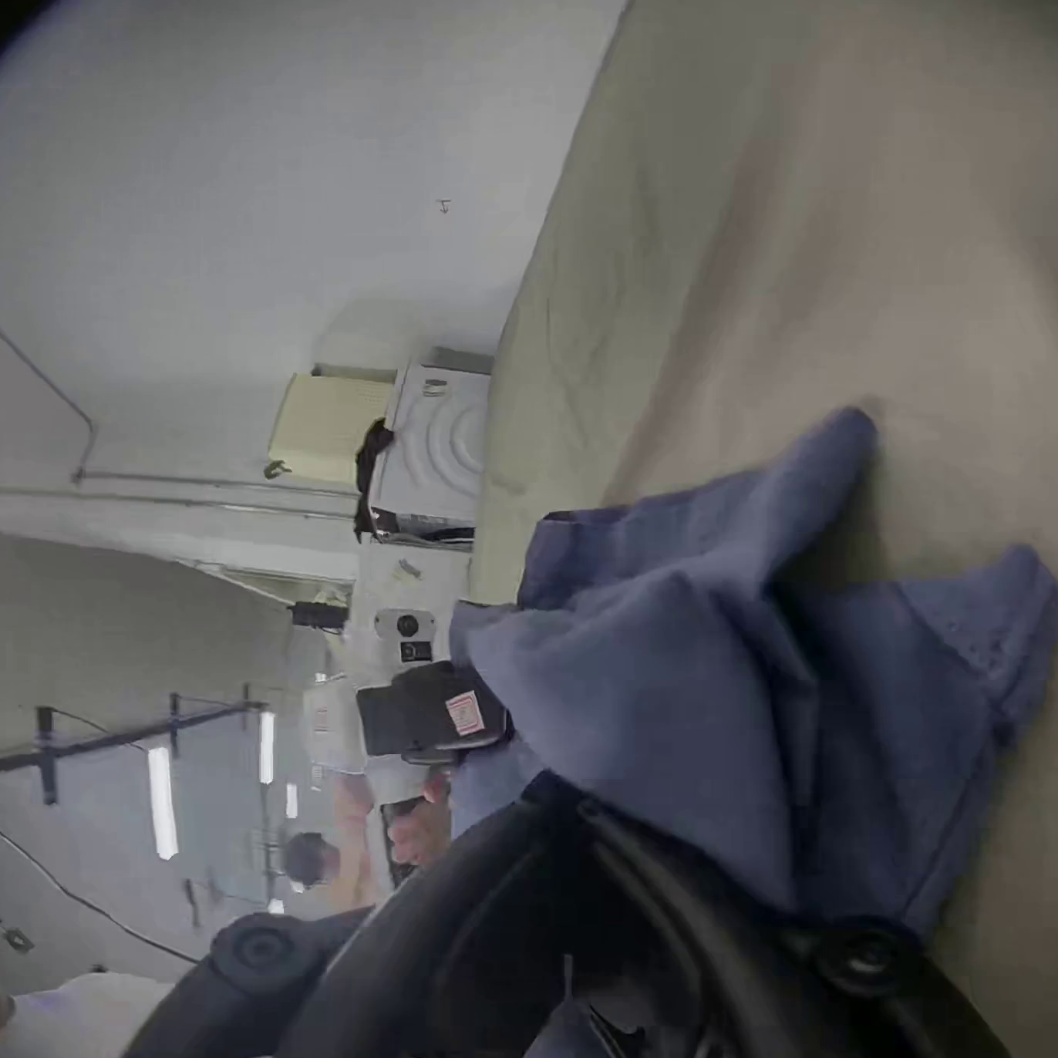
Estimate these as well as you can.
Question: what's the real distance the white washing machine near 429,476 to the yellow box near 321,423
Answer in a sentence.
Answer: The yellow box near 321,423 lies at a distance from the white washing machine near 429,476 of about 58.6 cm.

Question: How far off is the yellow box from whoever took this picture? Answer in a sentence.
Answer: The distance between the camera and the yellow box comes out to 141.2 cm.

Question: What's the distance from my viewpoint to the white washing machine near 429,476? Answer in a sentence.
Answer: The white washing machine near 429,476 has a depth from the camera of 128.8 cm.

